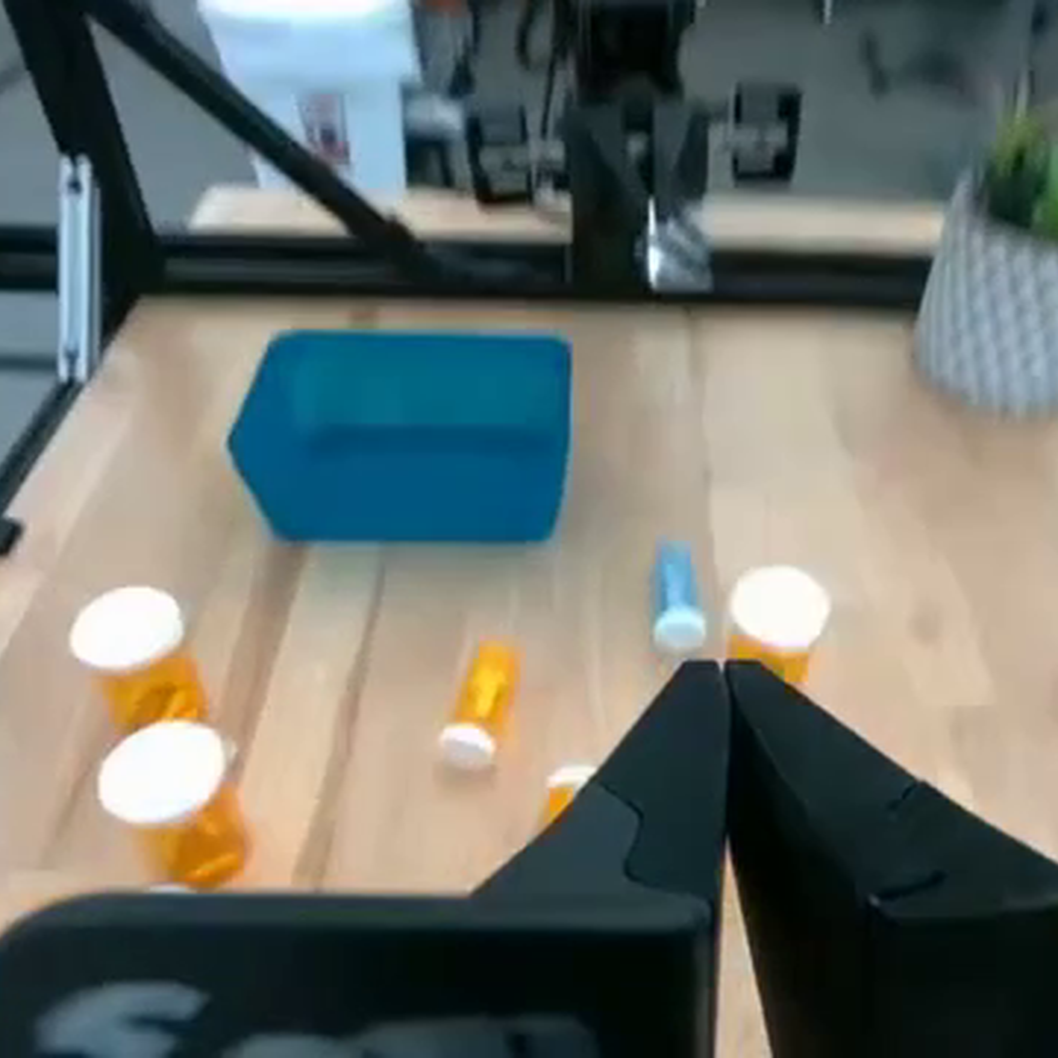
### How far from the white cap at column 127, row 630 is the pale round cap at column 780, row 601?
Roughly 29.1 cm.

